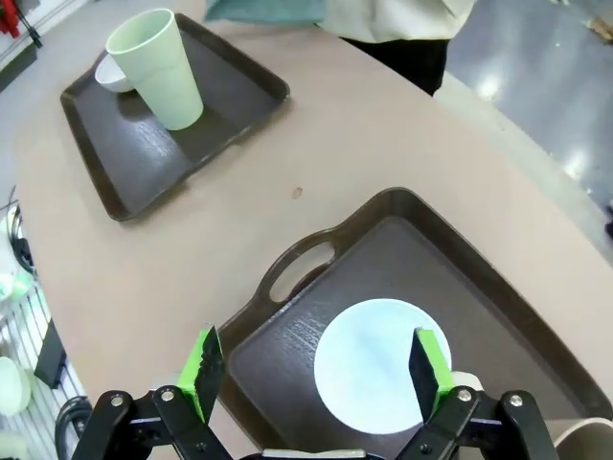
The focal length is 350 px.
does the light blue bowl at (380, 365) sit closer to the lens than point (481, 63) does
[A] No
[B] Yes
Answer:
B
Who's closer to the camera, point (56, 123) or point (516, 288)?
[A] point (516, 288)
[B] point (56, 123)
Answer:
A
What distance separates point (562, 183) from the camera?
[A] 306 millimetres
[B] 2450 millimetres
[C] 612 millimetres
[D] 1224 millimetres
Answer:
D
